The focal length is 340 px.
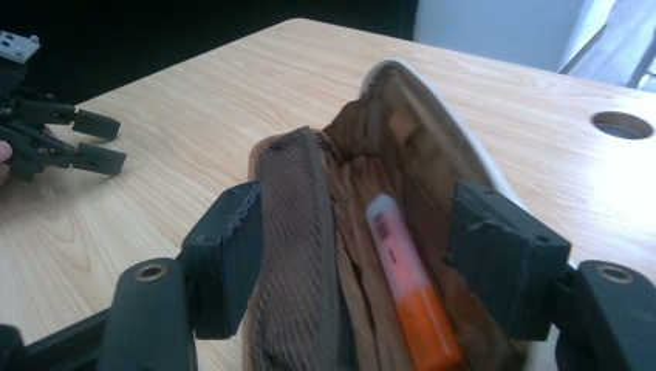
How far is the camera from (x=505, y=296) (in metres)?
0.075

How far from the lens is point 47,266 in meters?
0.253

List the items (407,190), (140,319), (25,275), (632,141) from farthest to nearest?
1. (632,141)
2. (25,275)
3. (407,190)
4. (140,319)

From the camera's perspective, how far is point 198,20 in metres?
0.716

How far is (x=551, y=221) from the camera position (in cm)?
24.6

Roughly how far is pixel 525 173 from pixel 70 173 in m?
0.434

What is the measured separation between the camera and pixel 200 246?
0.068 meters

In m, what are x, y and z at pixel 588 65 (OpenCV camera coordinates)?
(1.316, -0.602, 1.680)

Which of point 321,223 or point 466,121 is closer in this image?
point 321,223

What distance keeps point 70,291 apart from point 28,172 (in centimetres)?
12.9

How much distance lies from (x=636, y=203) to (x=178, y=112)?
462 millimetres

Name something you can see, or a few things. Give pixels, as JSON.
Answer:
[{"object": "marker", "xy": [406, 285]}]

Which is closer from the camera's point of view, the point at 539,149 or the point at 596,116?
the point at 539,149

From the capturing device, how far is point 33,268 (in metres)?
0.254

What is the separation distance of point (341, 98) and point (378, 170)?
6.27 inches

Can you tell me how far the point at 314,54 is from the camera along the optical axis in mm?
513

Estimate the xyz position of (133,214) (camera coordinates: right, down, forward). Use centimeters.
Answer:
(-16.7, 2.5, 28.9)

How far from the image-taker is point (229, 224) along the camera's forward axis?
0.077 metres
